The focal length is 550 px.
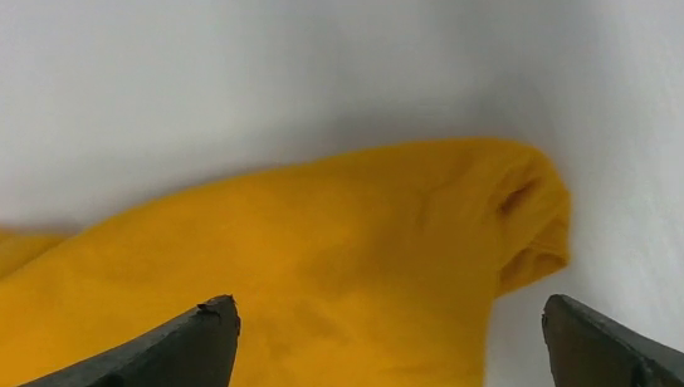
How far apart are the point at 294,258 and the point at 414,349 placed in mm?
73

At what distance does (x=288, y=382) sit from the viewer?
0.28m

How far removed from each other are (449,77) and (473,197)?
55mm

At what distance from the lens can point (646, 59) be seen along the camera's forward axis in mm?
222

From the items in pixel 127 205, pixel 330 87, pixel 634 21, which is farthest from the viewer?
pixel 127 205

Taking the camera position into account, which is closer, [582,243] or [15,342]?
[582,243]

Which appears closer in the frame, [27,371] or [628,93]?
[628,93]

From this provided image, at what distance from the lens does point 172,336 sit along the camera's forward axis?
111 mm

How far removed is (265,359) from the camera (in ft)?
0.91

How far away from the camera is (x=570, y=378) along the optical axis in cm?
12.0

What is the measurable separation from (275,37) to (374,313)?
13.7cm

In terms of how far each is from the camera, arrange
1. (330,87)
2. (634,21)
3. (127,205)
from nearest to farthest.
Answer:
(634,21) < (330,87) < (127,205)

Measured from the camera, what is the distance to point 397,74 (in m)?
0.25

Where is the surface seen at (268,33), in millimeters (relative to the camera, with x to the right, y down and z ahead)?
(-33, -74, 264)

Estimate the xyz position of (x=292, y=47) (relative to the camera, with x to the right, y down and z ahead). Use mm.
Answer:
(-22, -67, 262)

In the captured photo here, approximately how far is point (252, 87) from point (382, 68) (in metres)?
0.06

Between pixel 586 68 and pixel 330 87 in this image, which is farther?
pixel 330 87

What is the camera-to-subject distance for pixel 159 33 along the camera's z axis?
0.28m

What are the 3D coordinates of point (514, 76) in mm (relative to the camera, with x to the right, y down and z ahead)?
(76, -51, 237)

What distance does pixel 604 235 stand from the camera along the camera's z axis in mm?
235

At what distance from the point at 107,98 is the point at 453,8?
0.583 ft

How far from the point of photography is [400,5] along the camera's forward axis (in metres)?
0.25

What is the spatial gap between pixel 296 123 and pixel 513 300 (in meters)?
0.13
